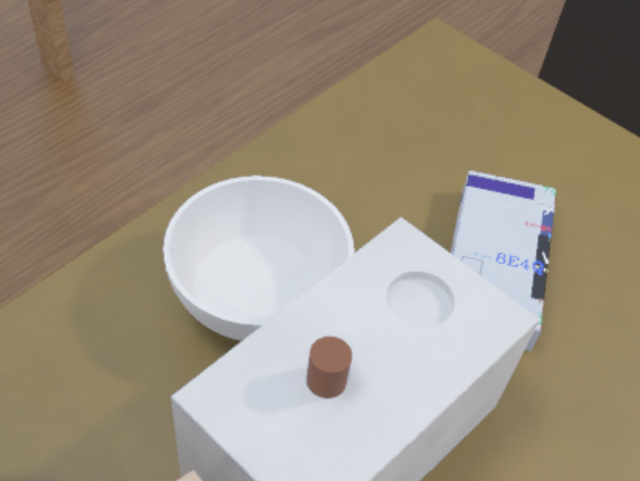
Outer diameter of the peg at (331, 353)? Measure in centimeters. 1.6 centimetres
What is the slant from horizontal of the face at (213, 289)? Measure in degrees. 0°
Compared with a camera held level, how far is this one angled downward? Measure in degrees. 50°
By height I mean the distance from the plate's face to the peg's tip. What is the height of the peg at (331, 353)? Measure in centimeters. 2.0 centimetres
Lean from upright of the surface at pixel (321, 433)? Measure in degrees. 90°
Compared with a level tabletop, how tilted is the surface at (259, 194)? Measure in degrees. 79°
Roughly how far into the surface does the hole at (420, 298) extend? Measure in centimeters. 0.5 centimetres
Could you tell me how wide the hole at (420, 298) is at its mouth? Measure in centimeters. 2.9 centimetres
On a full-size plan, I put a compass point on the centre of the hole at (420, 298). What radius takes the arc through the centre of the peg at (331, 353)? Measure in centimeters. 5.8 centimetres
